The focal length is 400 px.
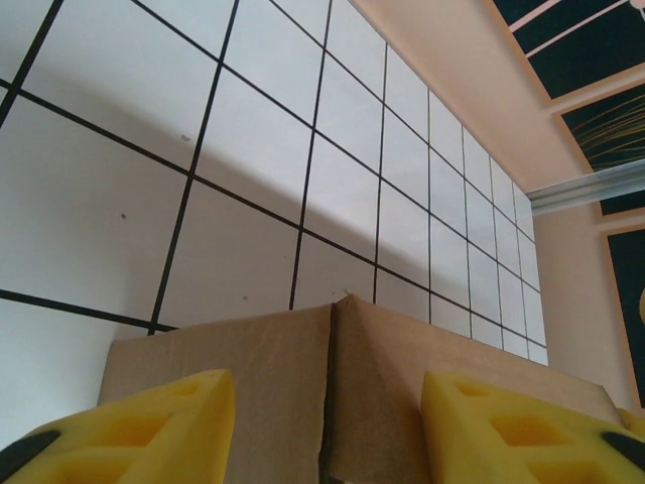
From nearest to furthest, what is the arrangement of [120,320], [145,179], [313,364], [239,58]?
[313,364]
[120,320]
[145,179]
[239,58]

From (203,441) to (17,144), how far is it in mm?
199

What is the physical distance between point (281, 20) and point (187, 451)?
381 millimetres

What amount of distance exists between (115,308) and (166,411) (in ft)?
0.542

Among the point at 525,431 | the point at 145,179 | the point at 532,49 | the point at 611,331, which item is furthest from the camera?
the point at 611,331

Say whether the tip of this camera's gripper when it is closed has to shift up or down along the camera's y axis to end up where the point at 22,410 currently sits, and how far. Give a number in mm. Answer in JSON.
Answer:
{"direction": "down", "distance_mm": 40}

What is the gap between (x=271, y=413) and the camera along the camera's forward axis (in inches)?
4.32

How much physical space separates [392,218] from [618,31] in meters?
0.394

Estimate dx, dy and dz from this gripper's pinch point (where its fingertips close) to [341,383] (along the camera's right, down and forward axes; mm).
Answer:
(4, 0, 5)

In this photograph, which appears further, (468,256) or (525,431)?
(468,256)

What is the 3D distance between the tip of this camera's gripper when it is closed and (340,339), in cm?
1.4

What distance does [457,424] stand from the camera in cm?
7.1

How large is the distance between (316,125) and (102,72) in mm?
183

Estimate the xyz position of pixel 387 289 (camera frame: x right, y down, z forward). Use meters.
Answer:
(0.066, 0.045, 0.395)

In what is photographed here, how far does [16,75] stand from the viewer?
20.3cm

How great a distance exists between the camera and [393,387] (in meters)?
0.093

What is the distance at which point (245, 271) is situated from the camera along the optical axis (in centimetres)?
27.9

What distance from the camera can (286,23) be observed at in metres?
0.366

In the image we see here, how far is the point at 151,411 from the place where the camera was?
71 millimetres

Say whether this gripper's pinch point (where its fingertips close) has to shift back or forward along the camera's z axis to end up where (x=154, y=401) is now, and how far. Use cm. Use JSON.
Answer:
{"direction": "back", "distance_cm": 2.0}

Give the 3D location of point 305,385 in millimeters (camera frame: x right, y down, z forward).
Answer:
(-4, 37, 104)

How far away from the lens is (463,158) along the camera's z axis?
60.1 centimetres

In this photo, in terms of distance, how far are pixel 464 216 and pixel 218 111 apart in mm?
389

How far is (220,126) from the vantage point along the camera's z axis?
0.945 ft

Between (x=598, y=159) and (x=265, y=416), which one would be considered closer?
(x=265, y=416)

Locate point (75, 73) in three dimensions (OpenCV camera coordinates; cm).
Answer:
(-13.9, -9.7, 22.3)

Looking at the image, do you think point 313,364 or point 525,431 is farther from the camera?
point 313,364
